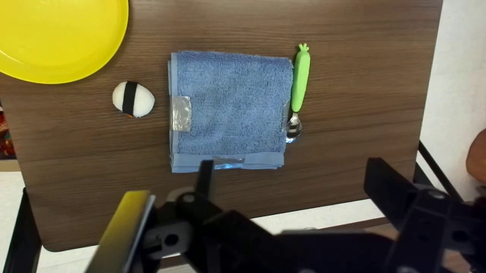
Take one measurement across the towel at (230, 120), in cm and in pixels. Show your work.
Actual size: about 16.2 cm
Edges: (230, 53), (230, 168)
Size in pixels = 168 - 53 = 115 px
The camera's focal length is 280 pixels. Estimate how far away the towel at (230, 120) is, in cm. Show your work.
Depth = focal length * actual size / size in pixels = 280 * 16.2 / 115 = 39.4 cm
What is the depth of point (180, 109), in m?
0.376
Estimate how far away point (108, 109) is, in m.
0.374
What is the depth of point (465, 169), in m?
1.589
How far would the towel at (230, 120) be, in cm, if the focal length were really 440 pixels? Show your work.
Depth = focal length * actual size / size in pixels = 440 * 16.2 / 115 = 62.0 cm
